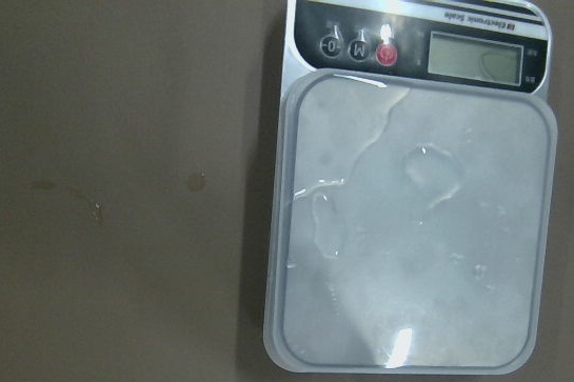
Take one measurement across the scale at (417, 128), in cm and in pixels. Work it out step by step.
Actual span ~ 14.5 cm
Edge pixels: (276, 176), (550, 196)
Apparent span = sqrt((550 - 276)**2 + (196 - 176)**2) = 275 px
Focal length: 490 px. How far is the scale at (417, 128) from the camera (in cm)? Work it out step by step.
Distance from the camera = focal length * actual span / apparent span = 490 * 14.5 / 275 = 25.8 cm
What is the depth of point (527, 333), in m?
0.262
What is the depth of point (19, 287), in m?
0.248
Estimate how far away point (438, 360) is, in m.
0.253
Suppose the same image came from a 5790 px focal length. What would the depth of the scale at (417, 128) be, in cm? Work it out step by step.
Distance from the camera = focal length * actual span / apparent span = 5790 * 14.5 / 275 = 305.3 cm
